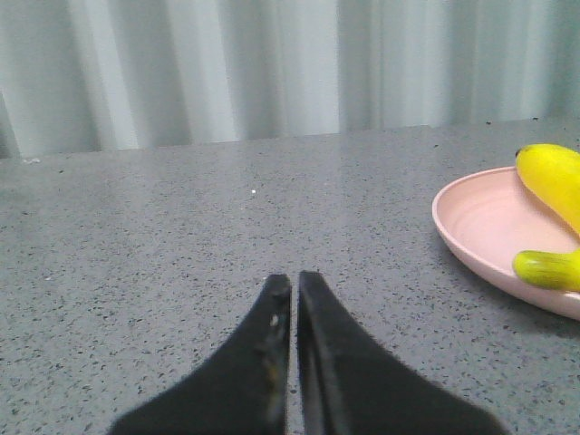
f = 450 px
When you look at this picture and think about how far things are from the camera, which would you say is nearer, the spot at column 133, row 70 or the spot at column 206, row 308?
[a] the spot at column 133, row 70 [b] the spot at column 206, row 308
[b]
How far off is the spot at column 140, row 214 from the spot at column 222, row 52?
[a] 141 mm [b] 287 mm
[b]
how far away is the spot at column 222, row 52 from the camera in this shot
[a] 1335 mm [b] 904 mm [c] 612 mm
[c]
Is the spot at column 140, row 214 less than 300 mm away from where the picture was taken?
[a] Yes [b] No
[b]
